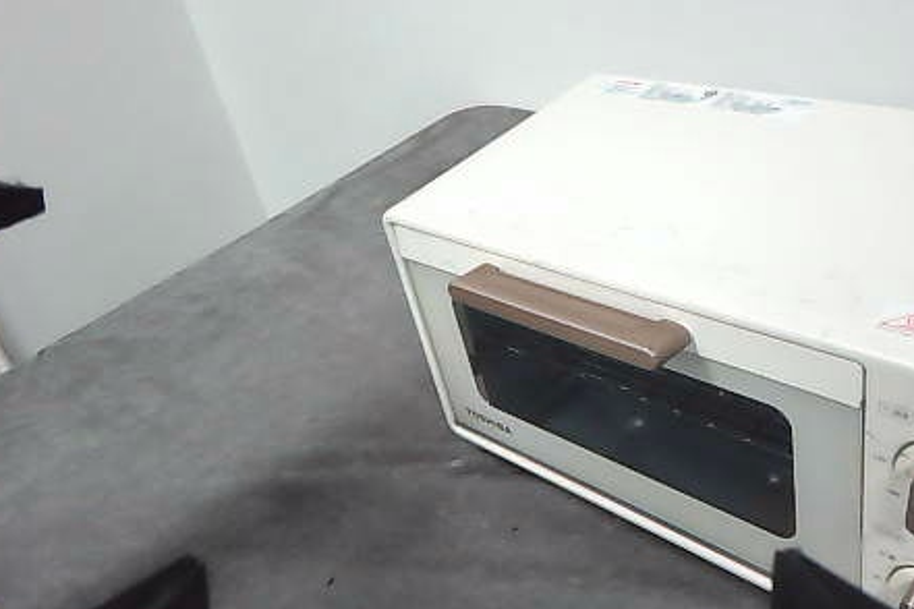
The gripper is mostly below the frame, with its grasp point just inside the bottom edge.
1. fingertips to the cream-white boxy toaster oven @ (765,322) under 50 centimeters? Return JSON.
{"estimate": true}
